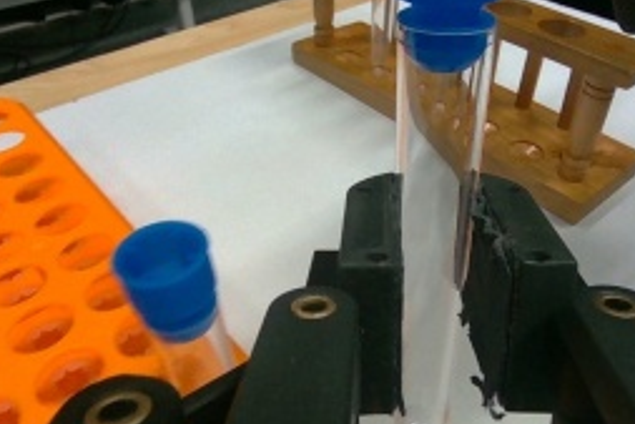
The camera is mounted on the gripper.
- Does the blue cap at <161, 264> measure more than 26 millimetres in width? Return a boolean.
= False
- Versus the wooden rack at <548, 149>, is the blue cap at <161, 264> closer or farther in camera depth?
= closer
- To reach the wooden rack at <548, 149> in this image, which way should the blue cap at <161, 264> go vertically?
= up
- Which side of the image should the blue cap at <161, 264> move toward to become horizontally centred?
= right
